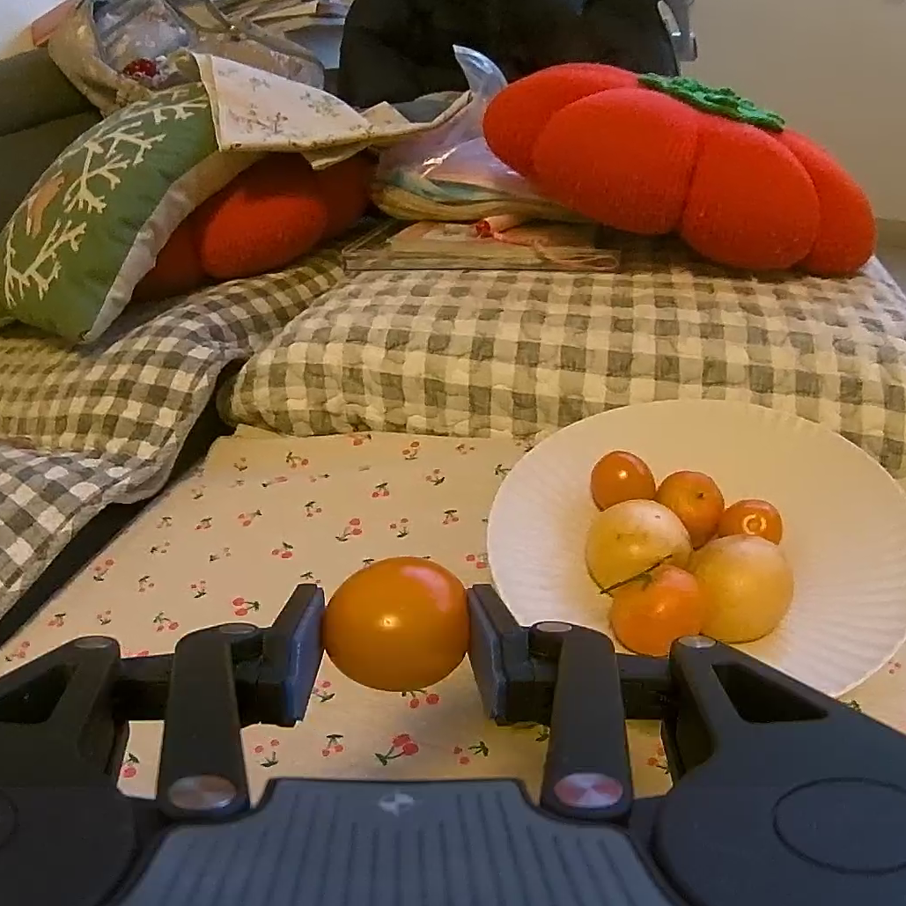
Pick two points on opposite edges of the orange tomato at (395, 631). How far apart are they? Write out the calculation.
True size ≈ 2.8 cm
Edge pixels: (395, 558), (395, 690)
Size in the image = 690 - 558 = 132 px
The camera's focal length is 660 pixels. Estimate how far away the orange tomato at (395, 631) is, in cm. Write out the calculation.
Depth = focal length · true size / size in the image = 660 · 2.8 / 132 = 14.0 cm
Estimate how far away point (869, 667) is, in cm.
18.6
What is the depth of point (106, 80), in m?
0.787
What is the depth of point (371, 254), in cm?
55.2
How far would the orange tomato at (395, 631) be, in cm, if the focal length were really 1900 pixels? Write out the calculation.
Depth = focal length · true size / size in the image = 1900 · 2.8 / 132 = 40.3 cm
